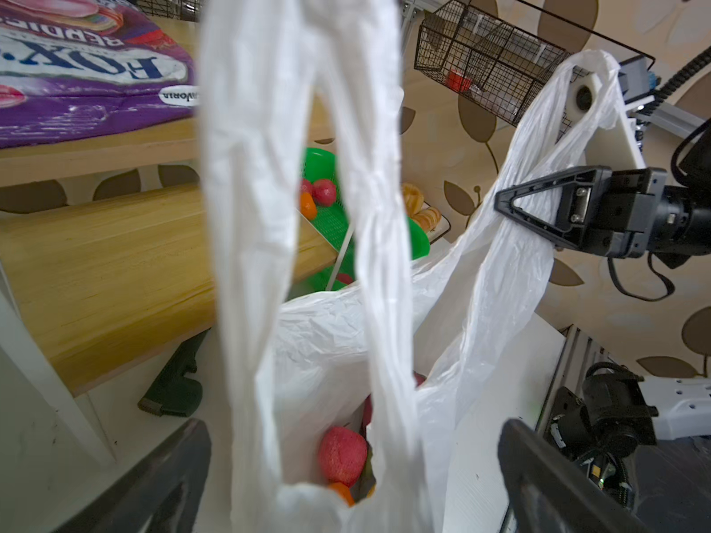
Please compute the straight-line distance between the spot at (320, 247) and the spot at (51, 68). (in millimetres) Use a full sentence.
As the crow flies, the spot at (320, 247) to the spot at (51, 68) is 286 mm.
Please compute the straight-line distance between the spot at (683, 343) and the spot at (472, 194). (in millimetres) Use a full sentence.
As the crow flies, the spot at (683, 343) to the spot at (472, 194) is 523 mm.
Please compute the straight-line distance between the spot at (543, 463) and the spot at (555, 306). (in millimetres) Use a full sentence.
As the crow flies, the spot at (543, 463) to the spot at (555, 306) is 817 mm.
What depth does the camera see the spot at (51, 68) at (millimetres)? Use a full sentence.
The spot at (51, 68) has a depth from the camera of 127 mm.
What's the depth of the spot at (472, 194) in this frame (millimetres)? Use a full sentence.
The depth of the spot at (472, 194) is 788 mm.
